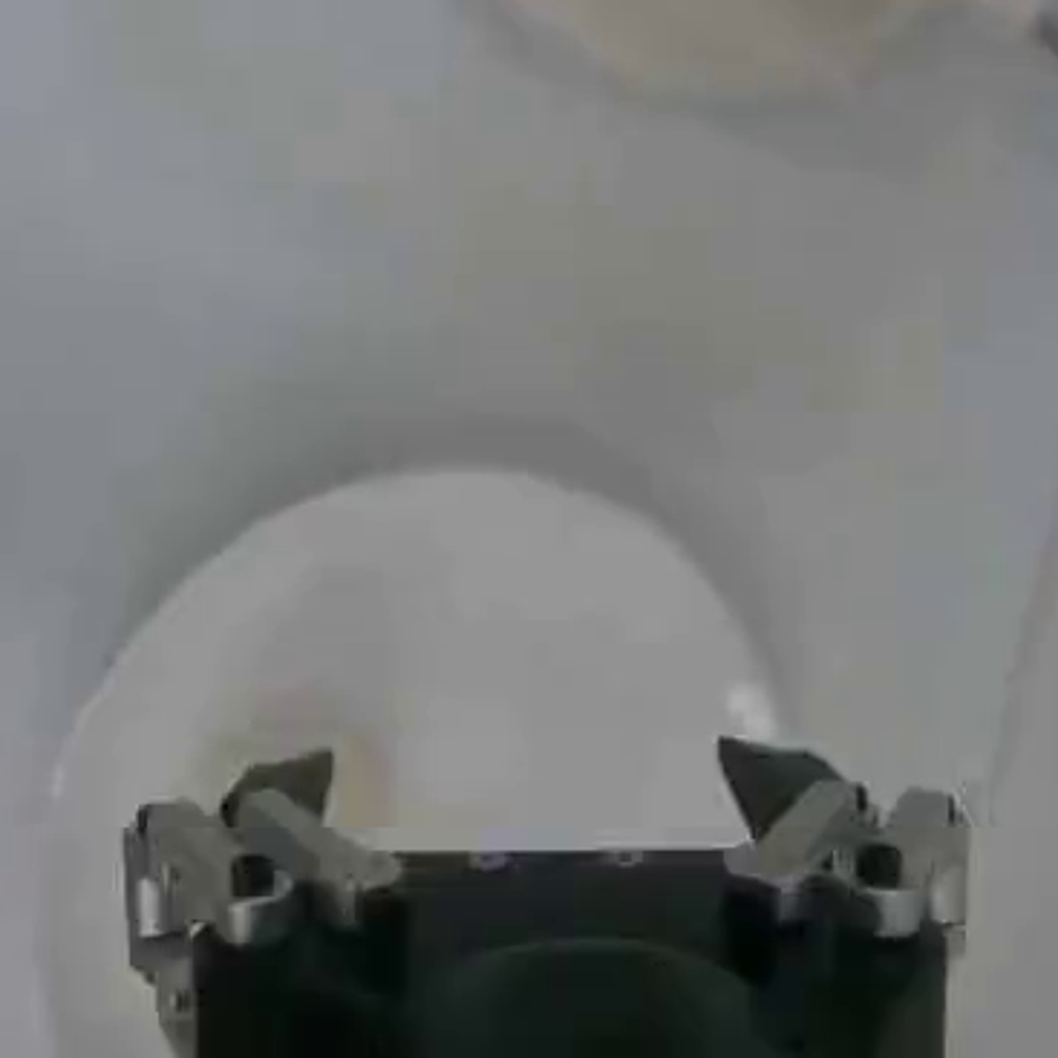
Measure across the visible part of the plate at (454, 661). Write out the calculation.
Real size: about 27.2 cm
Edge pixels: (56, 836), (719, 600)
Size in the image = sqrt((719 - 56)^2 + (836 - 600)^2) = 704 px
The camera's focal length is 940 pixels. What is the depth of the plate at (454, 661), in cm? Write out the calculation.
Distance = focal length * real size / size in the image = 940 * 27.2 / 704 = 36.3 cm
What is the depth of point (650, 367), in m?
0.414
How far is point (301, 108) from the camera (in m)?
0.353
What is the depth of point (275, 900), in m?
0.122
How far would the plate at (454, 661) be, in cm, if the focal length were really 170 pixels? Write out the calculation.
Distance = focal length * real size / size in the image = 170 * 27.2 / 704 = 6.6 cm
